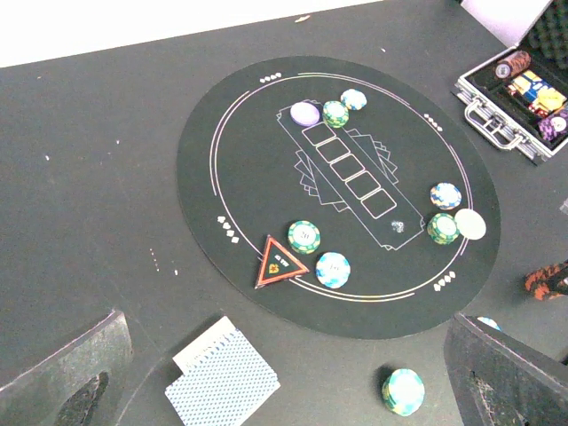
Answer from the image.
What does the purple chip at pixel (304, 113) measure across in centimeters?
4.7
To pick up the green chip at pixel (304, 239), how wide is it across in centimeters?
4.1
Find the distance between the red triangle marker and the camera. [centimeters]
41.4
